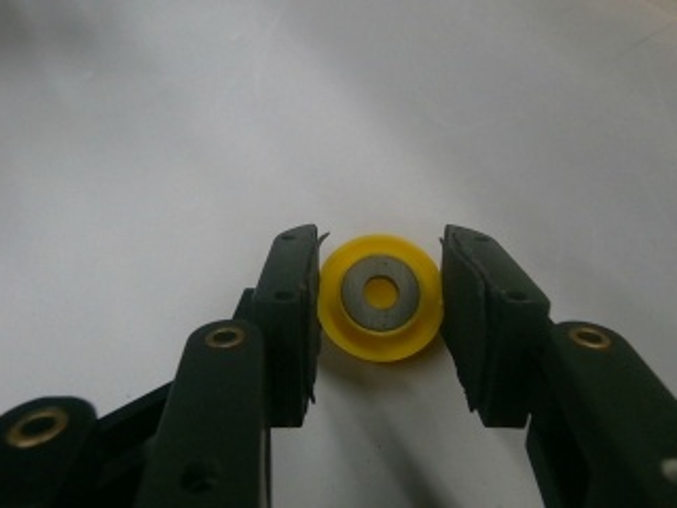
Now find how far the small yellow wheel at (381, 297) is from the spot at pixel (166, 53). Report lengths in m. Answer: 0.140 m
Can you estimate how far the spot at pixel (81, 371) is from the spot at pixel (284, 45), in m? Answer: 0.132 m
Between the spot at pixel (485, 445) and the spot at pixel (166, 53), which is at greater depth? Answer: the spot at pixel (166, 53)
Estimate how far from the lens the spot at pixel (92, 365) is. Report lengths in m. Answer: 0.110 m
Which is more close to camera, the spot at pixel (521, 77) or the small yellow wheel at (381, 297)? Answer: the small yellow wheel at (381, 297)
